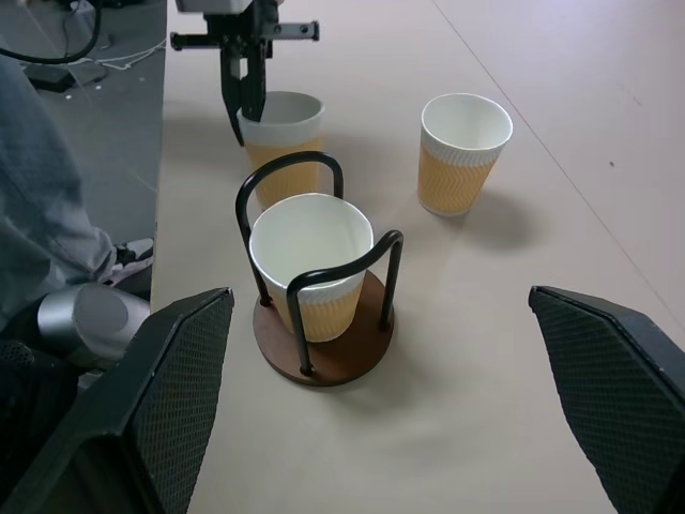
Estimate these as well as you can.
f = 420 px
Okay, how far behind the surface at x=559, y=359 does the surface at x=26, y=168 sit?

697 mm

From the camera, how far is the surface at x=636, y=288?

346 mm

What's the z-distance of the surface at x=542, y=84 from the camera?

512 mm

For the surface at x=645, y=104 and the surface at x=659, y=434, how much farther from the camera is the first?

430 mm

180 mm: is the surface at x=577, y=274 farther than that from the camera?

Yes

Now find how far the surface at x=645, y=104 is from the surface at x=659, y=434.

576 mm

If I drew a straight line from the surface at x=636, y=288 to the surface at x=559, y=359, how long would it be?

325 mm

